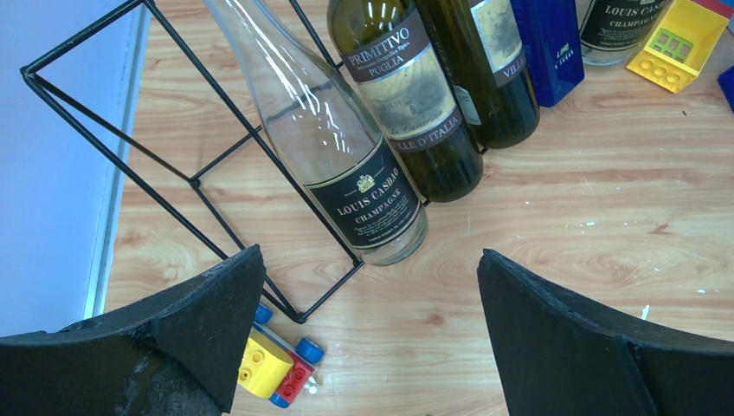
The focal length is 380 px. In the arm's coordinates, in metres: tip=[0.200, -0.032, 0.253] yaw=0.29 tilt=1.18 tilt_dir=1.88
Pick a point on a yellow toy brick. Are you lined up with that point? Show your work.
Yellow toy brick: pixel (266, 366)
Where the gripper would land, going straight down: (379, 297)
Error right in the image ≈ -0.087 m
Error up in the image ≈ -0.060 m
Image right, in the arm's axes = (cos(yaw), sin(yaw)) = (cos(0.29), sin(0.29)) = (0.958, 0.286)
Image up, in the arm's axes = (-sin(yaw), cos(yaw)) = (-0.286, 0.958)
Move = error right × image right + error up × image up = -0.087 × (0.958, 0.286) + (-0.060) × (-0.286, 0.958) = (-0.066, -0.082) m
Target = tip + move = (0.200, -0.032) + (-0.066, -0.082) = (0.134, -0.114) m
Distance to move = √((-0.066)² + (-0.082)²) = 0.105 m
Lined up (within 0.02 m)? 0.105 ≥ 0.02, so no
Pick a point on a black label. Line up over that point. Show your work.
Black label: pixel (368, 199)
Where the gripper would land, going straight down: (379, 297)
Error right in the image ≈ -0.008 m
Error up in the image ≈ 0.068 m
Image right, in the arm's axes = (cos(yaw), sin(yaw)) = (cos(0.29), sin(0.29)) = (0.958, 0.286)
Image up, in the arm's axes = (-sin(yaw), cos(yaw)) = (-0.286, 0.958)
Move = error right × image right + error up × image up = -0.008 × (0.958, 0.286) + 0.068 × (-0.286, 0.958) = (-0.027, 0.063) m
Target = tip + move = (0.200, -0.032) + (-0.027, 0.063) = (0.173, 0.031) m
Distance to move = √((-0.027)² + 0.063²) = 0.069 m
Lined up already (within 0.02 m)? 0.069 ≥ 0.02, so no
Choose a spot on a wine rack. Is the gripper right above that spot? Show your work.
Wine rack: pixel (44, 88)
Where the gripper would land, going straight down: (379, 297)
Error right in the image ≈ -0.210 m
Error up in the image ≈ 0.112 m
Image right, in the arm's axes = (cos(yaw), sin(yaw)) = (cos(0.29), sin(0.29)) = (0.958, 0.286)
Image up, in the arm's axes = (-sin(yaw), cos(yaw)) = (-0.286, 0.958)
Move = error right × image right + error up × image up = -0.210 × (0.958, 0.286) + 0.112 × (-0.286, 0.958) = (-0.233, 0.047) m
Target = tip + move = (0.200, -0.032) + (-0.233, 0.047) = (-0.033, 0.015) m
Distance to move = √((-0.233)² + 0.047²) = 0.238 m
Lined up (within 0.02 m)? 0.238 ≥ 0.02, so no
